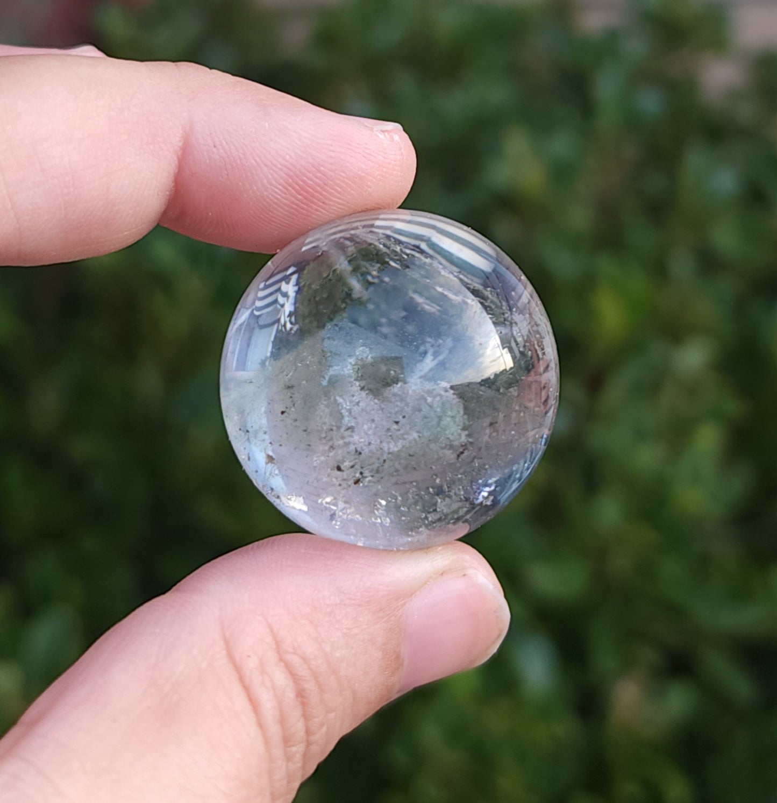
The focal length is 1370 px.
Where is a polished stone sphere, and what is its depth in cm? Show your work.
Pixel: (389, 381)
Edges: (298, 523), (480, 236)
Apparent size = sqrt((480 - 298)**2 + (523 - 236)**2) = 340 px
Actual size ~ 3.1 cm
Depth = focal length * actual size / apparent size = 1370 * 3.1 / 340 = 12.5 cm
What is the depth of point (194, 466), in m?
0.173
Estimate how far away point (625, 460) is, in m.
0.166
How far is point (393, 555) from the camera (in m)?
0.132
